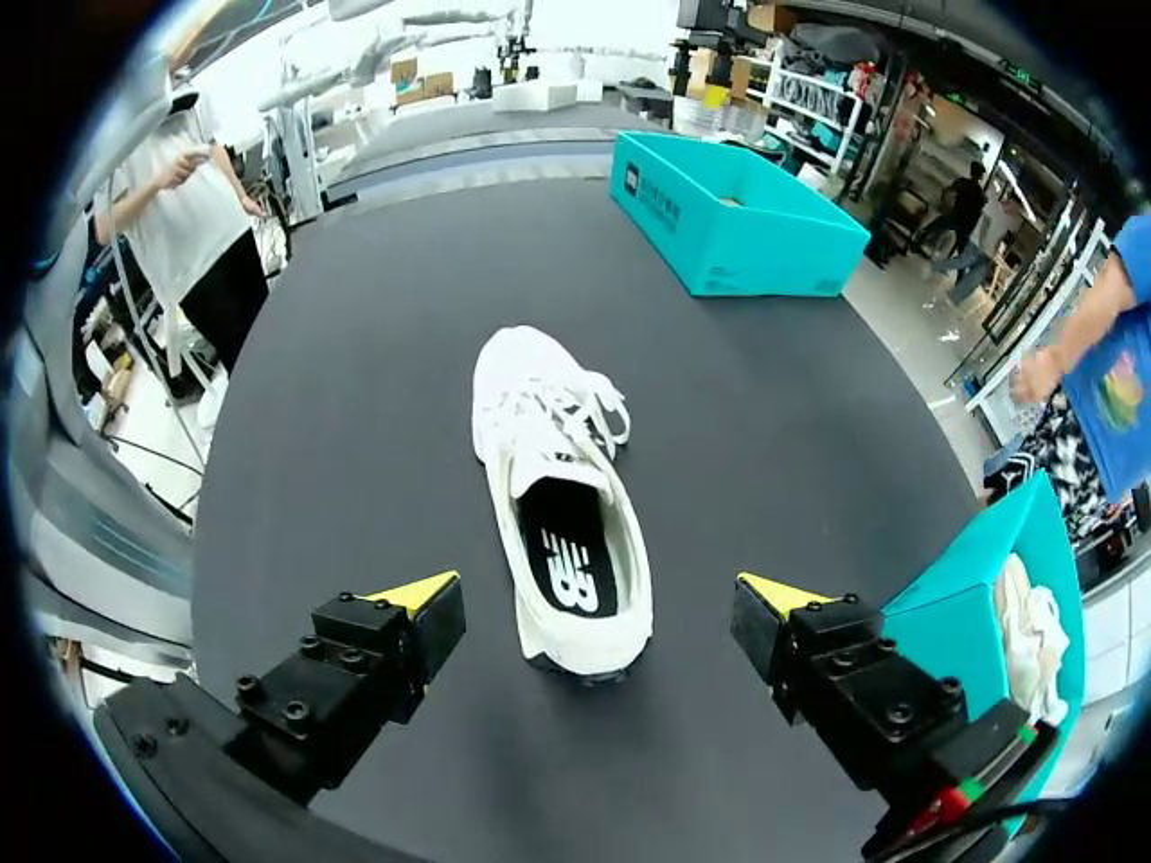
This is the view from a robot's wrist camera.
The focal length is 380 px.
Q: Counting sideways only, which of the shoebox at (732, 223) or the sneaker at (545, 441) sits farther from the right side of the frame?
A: The sneaker.
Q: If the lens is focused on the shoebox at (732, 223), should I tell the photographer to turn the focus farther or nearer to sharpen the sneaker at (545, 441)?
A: Nearer.
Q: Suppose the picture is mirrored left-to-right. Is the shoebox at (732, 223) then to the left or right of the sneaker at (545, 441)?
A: Left.
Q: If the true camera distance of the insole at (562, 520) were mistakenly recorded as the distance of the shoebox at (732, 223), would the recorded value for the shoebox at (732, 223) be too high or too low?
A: Too low.
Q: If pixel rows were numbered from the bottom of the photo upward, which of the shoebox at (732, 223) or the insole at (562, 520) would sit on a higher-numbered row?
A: The shoebox.
